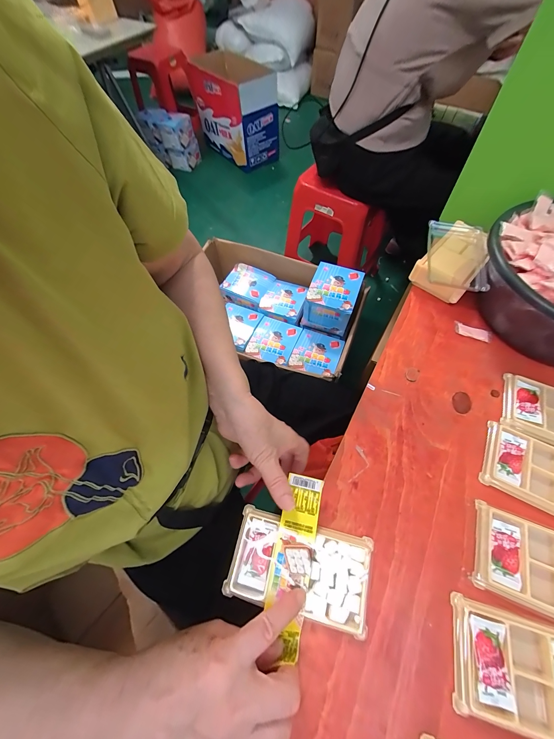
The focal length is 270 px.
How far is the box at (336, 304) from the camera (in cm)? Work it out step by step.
Endpoints: (341, 266), (321, 331)
Actual size ~ 21.8 cm
Size in pixels = sqrt((341 - 321)**2 + (331 - 266)**2) = 68 px
Distance from the camera = focal length * actual size / size in pixels = 270 * 21.8 / 68 = 86.6 cm
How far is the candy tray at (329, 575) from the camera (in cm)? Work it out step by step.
Endpoints: (234, 553), (367, 590)
Actual size ~ 13.8 cm
Size in pixels = sqrt((367 - 234)**2 + (590 - 553)**2) = 138 px
Distance from the camera = focal length * actual size / size in pixels = 270 * 13.8 / 138 = 27.0 cm
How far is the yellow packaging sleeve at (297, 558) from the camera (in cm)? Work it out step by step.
Endpoints: (305, 475), (276, 666)
Actual size ~ 19.2 cm
Size in pixels = sqrt((305 - 276)**2 + (666 - 475)**2) = 193 px
Distance from the camera = focal length * actual size / size in pixels = 270 * 19.2 / 193 = 26.9 cm
